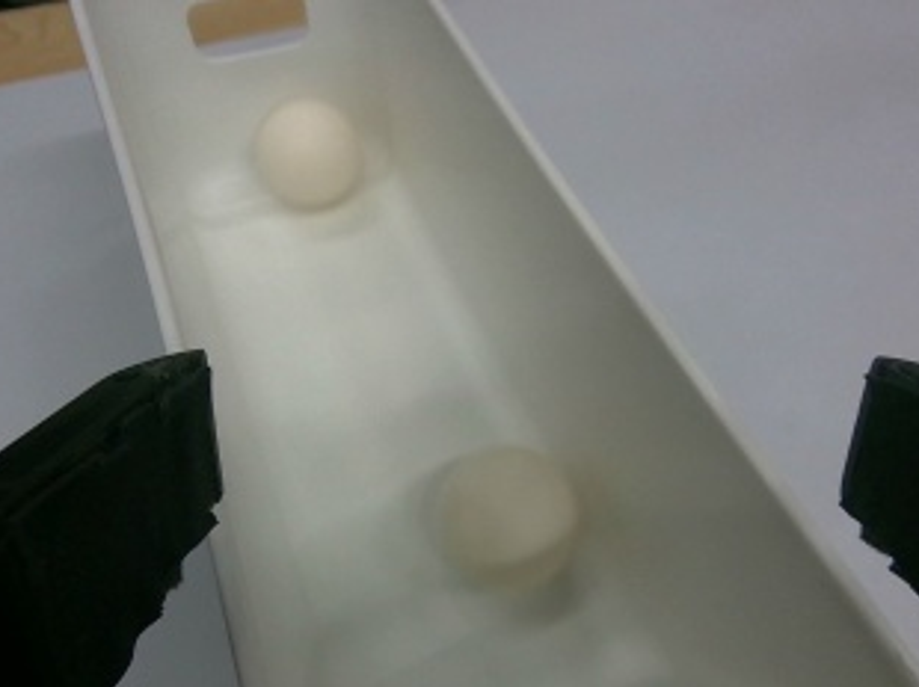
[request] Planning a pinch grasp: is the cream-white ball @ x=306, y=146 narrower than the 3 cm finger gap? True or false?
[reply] false
